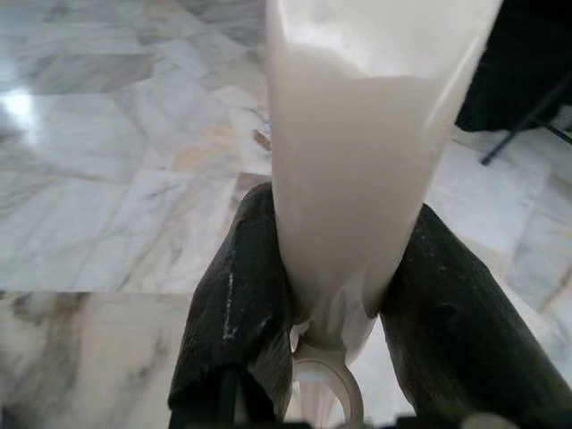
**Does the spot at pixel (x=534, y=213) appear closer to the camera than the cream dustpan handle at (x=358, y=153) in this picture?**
no

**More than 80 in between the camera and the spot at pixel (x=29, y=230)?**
no

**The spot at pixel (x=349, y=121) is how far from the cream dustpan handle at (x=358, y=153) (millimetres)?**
7

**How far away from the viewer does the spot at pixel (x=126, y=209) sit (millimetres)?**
989

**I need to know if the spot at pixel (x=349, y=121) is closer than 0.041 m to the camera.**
no

